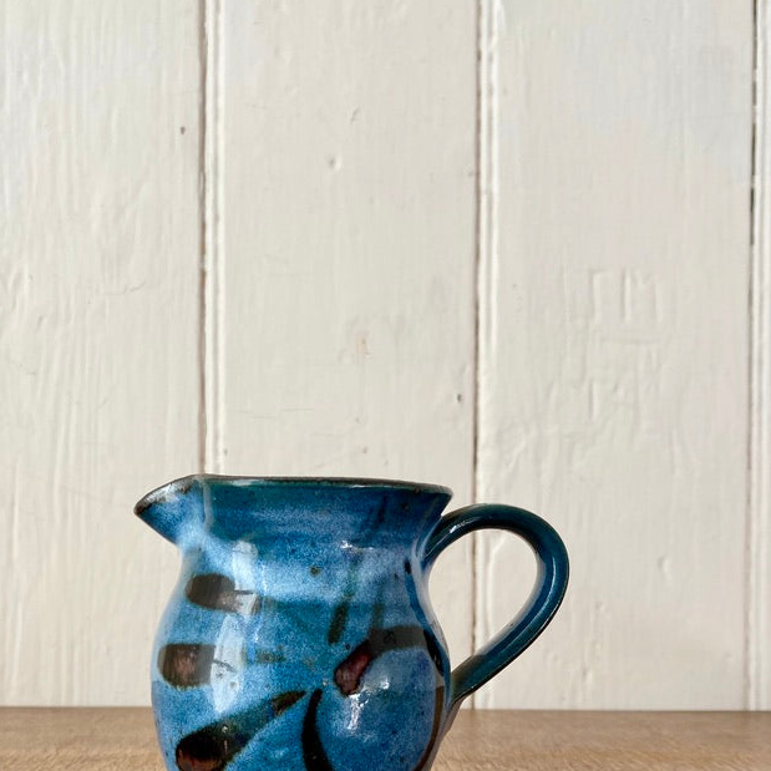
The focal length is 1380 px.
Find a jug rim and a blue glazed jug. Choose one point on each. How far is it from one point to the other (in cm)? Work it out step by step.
Jug rim: at (290, 480), depth ~ 35.7 cm
Blue glazed jug: at (315, 655), depth ~ 35.6 cm
Difference in the image plane ~ 4.6 cm
Depth difference = 35.7 - 35.6 = 0.1 cm
Total distance = sqrt(difference in the image plane**2 + depth difference**2) = sqrt(4.6**2 + 0.1**2) = 4.6 cm
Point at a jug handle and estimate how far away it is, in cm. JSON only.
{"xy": [536, 602], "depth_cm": 40.4}
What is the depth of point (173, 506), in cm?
38.2
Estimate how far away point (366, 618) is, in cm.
36.2
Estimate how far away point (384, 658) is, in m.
0.36
